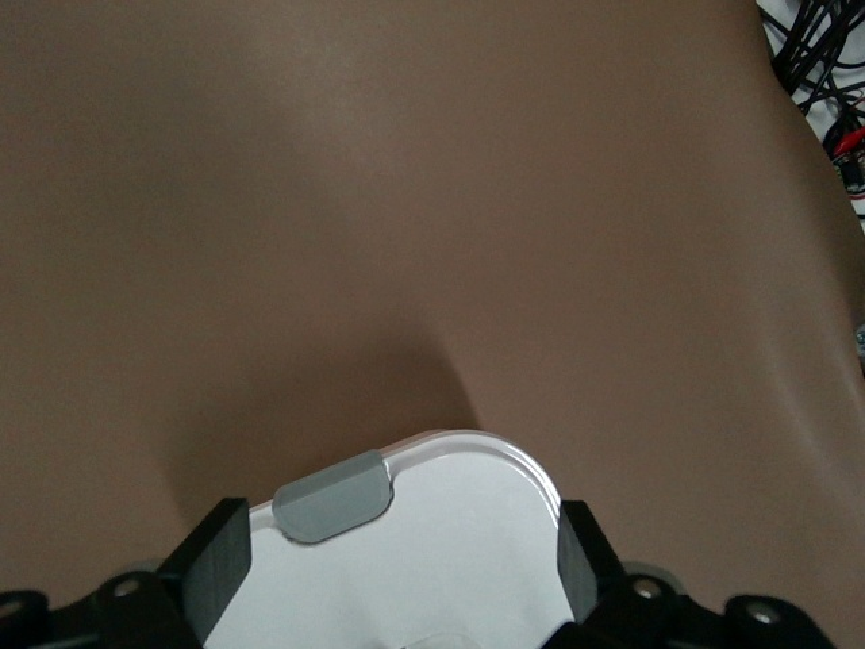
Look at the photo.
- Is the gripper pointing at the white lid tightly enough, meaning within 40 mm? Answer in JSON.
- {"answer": false}
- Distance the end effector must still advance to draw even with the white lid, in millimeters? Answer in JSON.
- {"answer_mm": 124}
